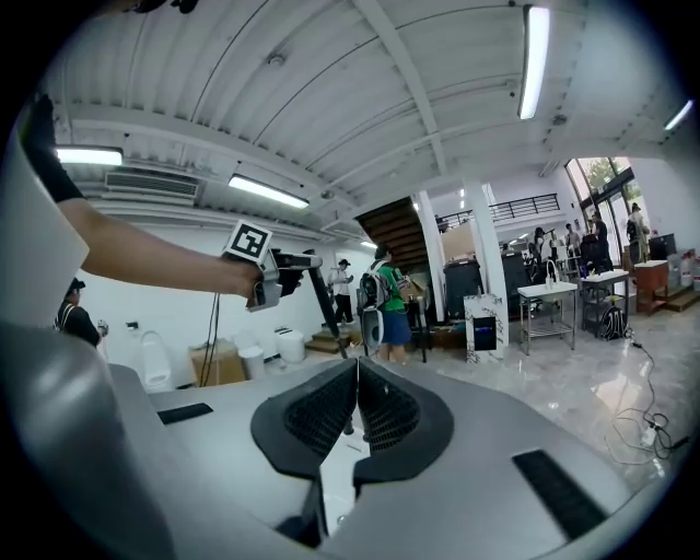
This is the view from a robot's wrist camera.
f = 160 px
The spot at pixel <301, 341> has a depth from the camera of 9.2 feet.
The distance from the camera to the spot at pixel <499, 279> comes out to 6.1 feet.
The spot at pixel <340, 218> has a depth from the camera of 10.9 feet.
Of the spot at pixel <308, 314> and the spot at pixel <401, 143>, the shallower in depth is the spot at pixel <401, 143>.
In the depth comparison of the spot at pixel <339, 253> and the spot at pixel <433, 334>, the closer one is the spot at pixel <433, 334>.
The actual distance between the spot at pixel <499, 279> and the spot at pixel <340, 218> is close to 9.9 feet.
